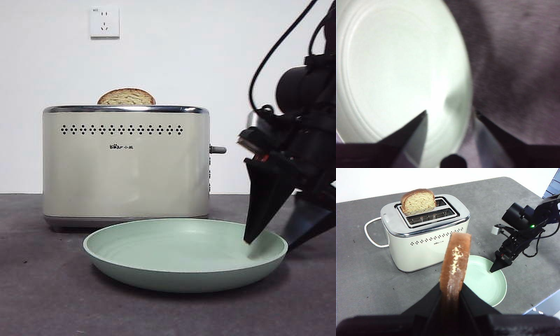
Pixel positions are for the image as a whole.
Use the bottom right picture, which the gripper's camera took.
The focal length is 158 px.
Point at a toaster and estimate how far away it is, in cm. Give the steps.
Location: (425, 234)
Edges: (388, 241), (470, 217)
Size in pixels = √((470 - 388)² + (241 - 217)²) = 85 px
Actual size ≈ 24.2 cm
Depth = focal length × actual size / size in pixels = 158 × 24.2 / 85 = 45.0 cm
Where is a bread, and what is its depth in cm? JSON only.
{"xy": [455, 262], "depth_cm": 9.9}
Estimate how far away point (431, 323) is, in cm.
8.4
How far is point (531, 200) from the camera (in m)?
0.951
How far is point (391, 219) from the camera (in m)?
0.417
